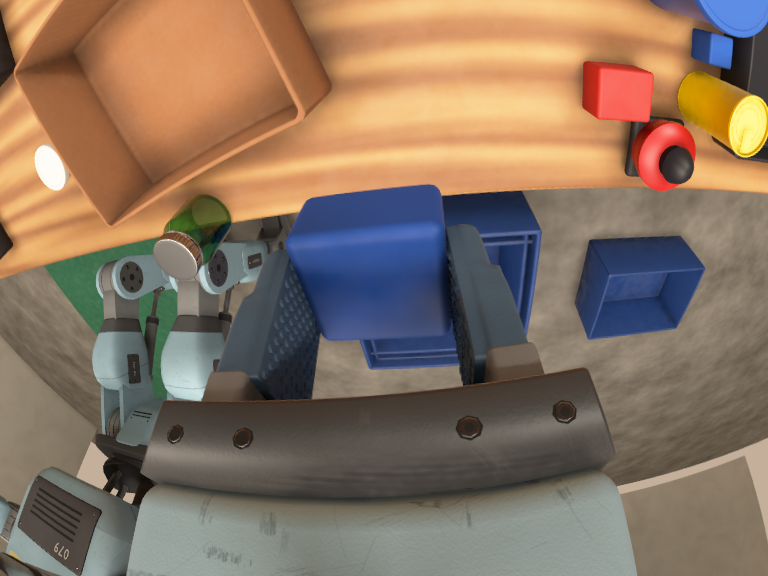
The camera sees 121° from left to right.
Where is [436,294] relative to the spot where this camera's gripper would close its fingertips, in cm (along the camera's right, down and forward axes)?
(2.0, 0.6, -1.4)

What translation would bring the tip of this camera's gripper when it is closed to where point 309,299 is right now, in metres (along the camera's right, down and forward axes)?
(-0.023, 0.008, -0.007)

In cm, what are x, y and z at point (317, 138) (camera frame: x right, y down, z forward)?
(-6.7, -15.0, 34.2)

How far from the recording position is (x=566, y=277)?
4.638 ft

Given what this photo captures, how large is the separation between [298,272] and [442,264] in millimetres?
46

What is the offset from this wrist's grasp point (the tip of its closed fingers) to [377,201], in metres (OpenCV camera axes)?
(0.000, -0.024, -0.015)

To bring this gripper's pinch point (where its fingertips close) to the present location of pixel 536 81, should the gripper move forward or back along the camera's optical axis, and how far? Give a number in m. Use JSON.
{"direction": "forward", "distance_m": 0.150}

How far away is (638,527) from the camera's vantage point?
3.474 m

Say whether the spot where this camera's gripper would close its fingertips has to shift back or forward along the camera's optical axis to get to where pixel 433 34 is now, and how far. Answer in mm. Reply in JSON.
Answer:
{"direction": "forward", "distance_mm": 133}

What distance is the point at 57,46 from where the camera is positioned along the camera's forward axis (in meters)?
0.209

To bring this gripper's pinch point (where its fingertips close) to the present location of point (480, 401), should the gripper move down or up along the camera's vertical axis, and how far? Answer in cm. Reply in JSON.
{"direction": "down", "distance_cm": 2.4}

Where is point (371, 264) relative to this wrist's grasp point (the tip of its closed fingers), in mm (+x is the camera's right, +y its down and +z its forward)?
(-1, -4, -20)

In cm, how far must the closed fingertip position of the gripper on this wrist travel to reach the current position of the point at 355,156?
25.8

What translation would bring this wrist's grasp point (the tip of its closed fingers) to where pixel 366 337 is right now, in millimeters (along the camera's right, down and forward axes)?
(-4, 22, 4)

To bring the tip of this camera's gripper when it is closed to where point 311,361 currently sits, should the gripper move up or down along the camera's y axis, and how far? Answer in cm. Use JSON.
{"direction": "down", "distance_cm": 2.9}

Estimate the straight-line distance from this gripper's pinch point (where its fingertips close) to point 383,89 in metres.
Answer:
0.249

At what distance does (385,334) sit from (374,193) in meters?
0.051

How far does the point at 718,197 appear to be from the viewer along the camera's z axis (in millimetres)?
1040

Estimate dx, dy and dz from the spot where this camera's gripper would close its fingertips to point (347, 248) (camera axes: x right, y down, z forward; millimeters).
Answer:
(-8, -8, -24)

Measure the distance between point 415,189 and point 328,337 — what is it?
2.50 inches
